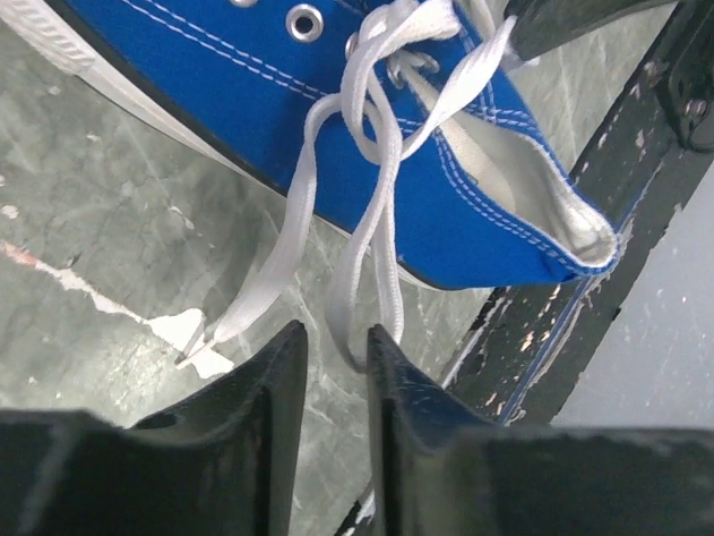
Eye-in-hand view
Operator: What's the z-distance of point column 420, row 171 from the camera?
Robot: 16.4cm
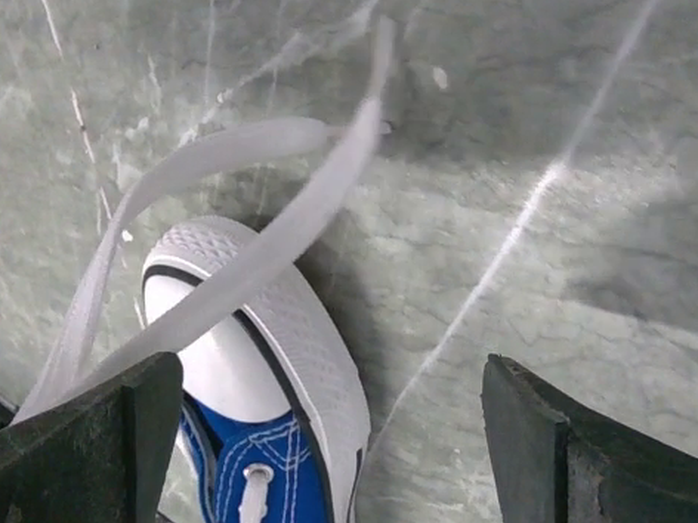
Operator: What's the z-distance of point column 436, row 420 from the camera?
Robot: 21.3cm
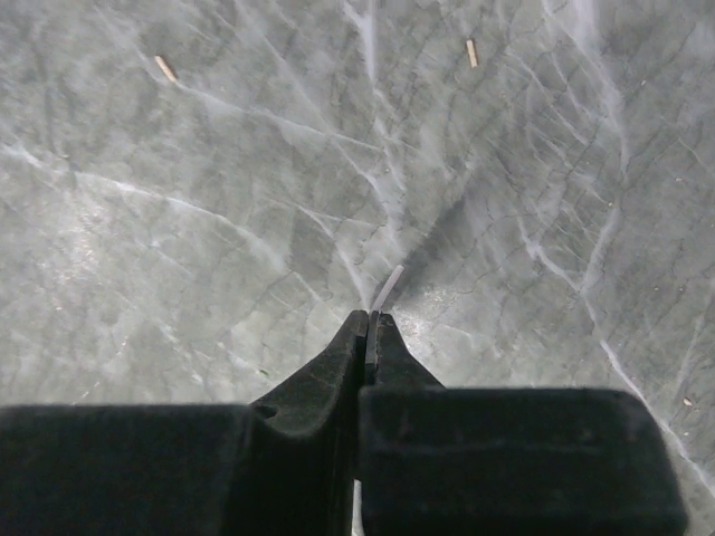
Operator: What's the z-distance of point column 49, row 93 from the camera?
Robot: 13.6cm
